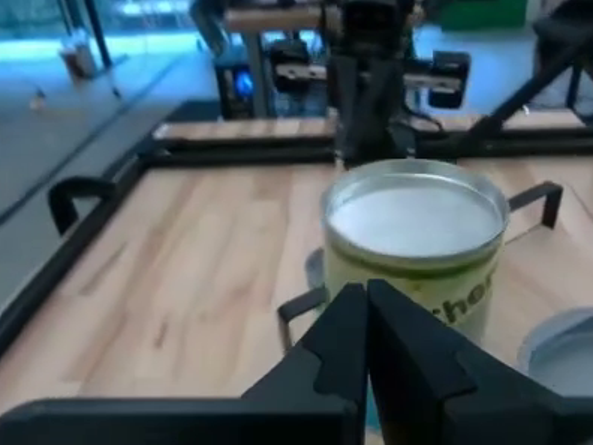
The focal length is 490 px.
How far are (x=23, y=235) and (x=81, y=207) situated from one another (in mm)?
1900

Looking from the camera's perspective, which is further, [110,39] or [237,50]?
[110,39]

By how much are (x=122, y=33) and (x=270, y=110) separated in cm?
299.1

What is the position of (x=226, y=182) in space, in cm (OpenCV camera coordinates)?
(-10.5, -6.1, 74.2)

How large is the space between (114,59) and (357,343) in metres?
5.383

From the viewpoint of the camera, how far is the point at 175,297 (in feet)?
1.732

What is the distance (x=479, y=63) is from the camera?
142.72 inches

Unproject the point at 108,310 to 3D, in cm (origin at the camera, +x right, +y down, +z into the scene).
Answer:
(-19.7, 9.3, 51.9)

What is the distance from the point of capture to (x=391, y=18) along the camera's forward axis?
1.342 feet

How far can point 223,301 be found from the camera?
0.514 meters

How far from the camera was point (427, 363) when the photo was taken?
0.220 ft

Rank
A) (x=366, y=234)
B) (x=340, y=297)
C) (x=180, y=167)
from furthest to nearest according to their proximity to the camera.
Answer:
(x=180, y=167)
(x=366, y=234)
(x=340, y=297)

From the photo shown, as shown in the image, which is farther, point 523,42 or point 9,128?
point 523,42

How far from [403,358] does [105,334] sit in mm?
472

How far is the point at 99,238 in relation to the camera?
0.636 metres

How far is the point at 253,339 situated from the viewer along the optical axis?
466 mm

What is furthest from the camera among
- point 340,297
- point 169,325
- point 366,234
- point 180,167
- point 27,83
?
point 27,83

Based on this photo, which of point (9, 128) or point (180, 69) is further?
point (180, 69)

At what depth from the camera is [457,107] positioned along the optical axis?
449 millimetres

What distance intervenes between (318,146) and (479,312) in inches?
25.47

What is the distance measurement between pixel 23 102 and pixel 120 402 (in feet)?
15.249

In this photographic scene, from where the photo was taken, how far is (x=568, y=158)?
709 millimetres

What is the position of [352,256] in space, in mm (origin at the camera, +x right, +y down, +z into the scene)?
(19, 12, 163)
